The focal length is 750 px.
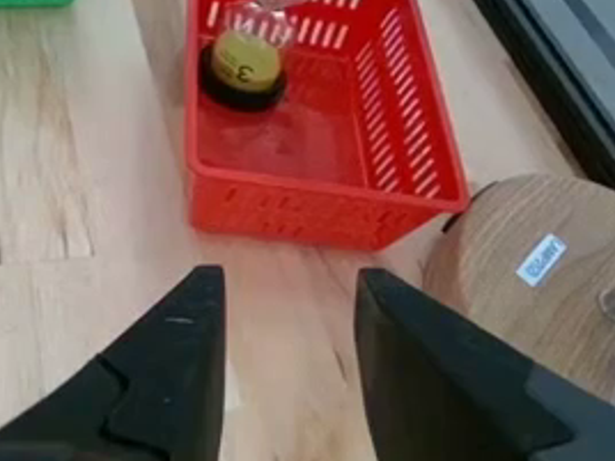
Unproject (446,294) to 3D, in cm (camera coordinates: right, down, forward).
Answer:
(5.5, 2.5, 31.4)

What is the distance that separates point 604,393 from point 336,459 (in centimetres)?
10.5

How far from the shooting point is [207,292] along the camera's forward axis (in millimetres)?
95

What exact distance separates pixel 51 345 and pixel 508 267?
0.185 m

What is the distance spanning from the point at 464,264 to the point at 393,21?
5.36 inches

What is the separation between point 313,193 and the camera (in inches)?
11.37

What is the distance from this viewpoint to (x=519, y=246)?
32.9cm

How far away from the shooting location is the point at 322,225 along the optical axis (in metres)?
0.315

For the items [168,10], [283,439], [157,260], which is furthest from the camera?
[168,10]

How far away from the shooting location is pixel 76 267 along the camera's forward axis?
29.0 cm

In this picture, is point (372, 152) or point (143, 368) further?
point (372, 152)

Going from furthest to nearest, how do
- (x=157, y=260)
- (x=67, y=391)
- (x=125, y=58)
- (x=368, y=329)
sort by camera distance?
(x=125, y=58) > (x=157, y=260) > (x=368, y=329) > (x=67, y=391)

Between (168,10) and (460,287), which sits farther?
(168,10)

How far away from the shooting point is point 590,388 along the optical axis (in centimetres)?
29.9

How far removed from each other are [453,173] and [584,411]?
243 millimetres

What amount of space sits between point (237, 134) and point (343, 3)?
93 millimetres

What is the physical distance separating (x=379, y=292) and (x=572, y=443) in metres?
0.038

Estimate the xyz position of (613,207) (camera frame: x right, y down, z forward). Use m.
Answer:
(0.141, -0.012, 0.364)

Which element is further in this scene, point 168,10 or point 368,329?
point 168,10

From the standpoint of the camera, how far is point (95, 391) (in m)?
0.068

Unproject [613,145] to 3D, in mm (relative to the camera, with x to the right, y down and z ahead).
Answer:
(162, -46, 415)

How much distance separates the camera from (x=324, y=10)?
1.271 ft

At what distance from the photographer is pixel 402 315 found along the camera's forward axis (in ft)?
0.295
